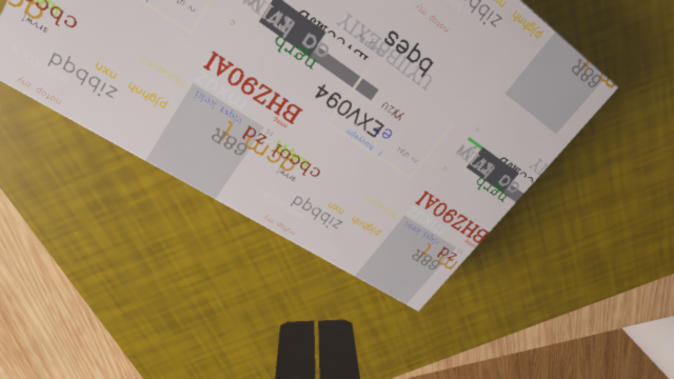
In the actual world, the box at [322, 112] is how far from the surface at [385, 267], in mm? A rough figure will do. 98 millimeters
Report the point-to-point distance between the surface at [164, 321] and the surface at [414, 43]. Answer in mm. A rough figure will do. 232 millimeters
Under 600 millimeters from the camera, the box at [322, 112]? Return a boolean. true
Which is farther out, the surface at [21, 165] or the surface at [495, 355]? the surface at [495, 355]
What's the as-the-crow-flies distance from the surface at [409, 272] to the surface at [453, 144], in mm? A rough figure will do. 78 millimeters
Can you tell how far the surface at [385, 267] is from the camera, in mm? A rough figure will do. 292 millimeters
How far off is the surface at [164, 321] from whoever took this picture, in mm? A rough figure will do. 334 millimeters
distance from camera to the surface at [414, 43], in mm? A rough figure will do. 242 millimeters
